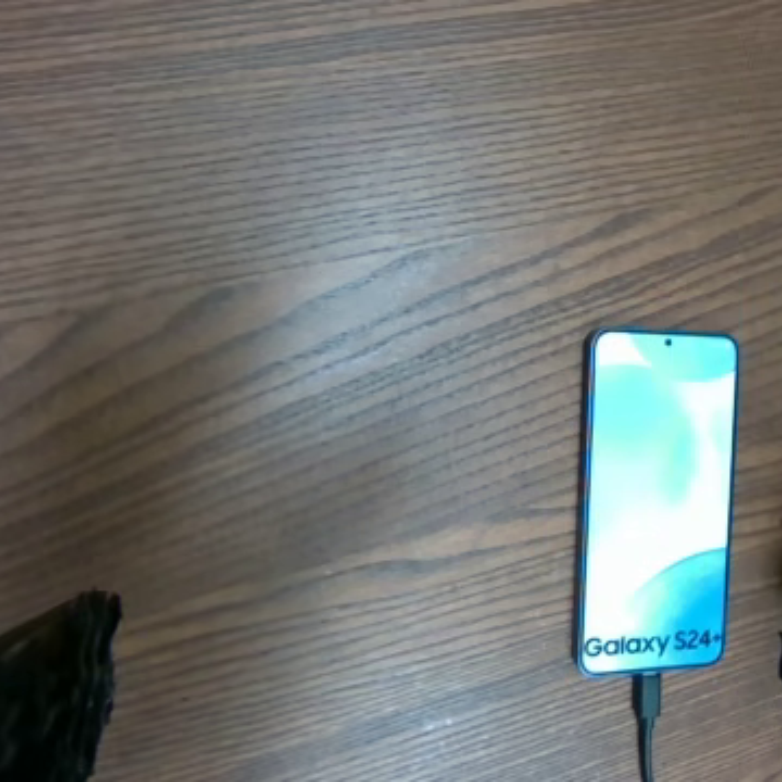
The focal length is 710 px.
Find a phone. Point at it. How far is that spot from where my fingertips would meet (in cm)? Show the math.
Where the fingertips would meet: pixel (455, 642), depth: about 9.5 cm
Phone: pixel (661, 372), depth: about 32.1 cm
Forward = object depth - fingertip depth = 32.1 - 9.5 = 22.6 cm
Right of the fingertips: about 9.1 cm
Down from the fingertips: about -4.3 cm
Distance = sqrt(forward^2 + right^2 + down^2) = sqrt(22.6^2 + 9.1^2 + (-4.3)^2) = 24.7 cm
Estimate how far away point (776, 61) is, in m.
0.339
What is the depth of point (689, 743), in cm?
34.4
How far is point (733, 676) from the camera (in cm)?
34.9
